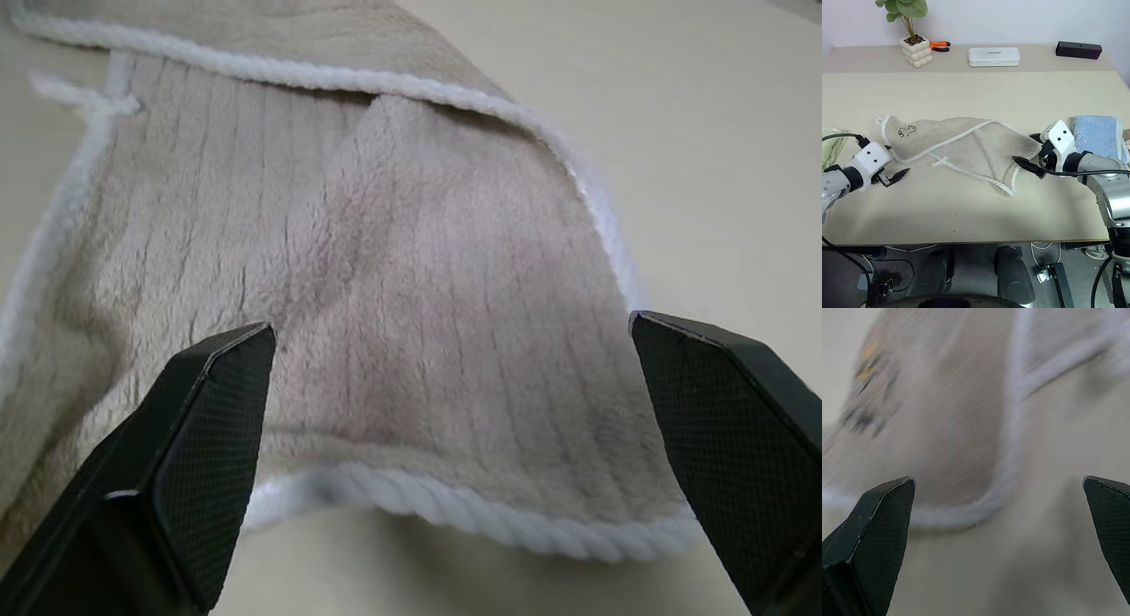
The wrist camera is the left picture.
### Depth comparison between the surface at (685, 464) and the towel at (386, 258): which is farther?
the towel at (386, 258)

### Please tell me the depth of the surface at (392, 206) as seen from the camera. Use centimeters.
around 17.0 centimeters

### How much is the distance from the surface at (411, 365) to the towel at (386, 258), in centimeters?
around 3.7 centimeters

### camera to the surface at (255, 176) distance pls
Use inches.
around 6.9 inches

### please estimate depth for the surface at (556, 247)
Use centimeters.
around 17.0 centimeters

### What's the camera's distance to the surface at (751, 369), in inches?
around 2.7 inches

